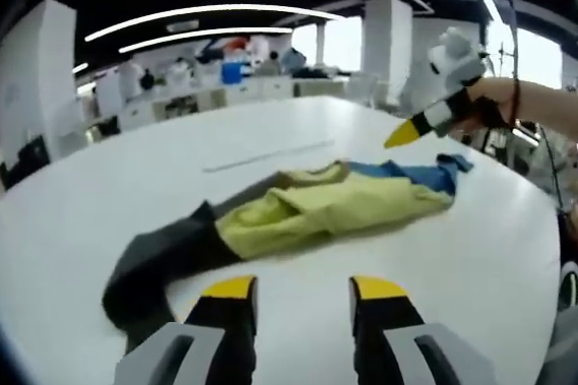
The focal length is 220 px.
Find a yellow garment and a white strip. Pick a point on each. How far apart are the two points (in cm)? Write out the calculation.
Yellow garment: at (271, 222), depth ≈ 22.5 cm
White strip: at (222, 29), depth ≈ 442.3 cm
Gap in the image plane ≈ 489.4 cm
Depth gap = 442.3 - 22.5 = 419.8 cm
Total distance = sqrt(gap in the image plane^2 + depth gap^2) = sqrt(489.4^2 + 419.8^2) = 644.8 cm
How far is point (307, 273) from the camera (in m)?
0.20
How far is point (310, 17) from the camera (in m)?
4.46
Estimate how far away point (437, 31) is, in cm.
270.6
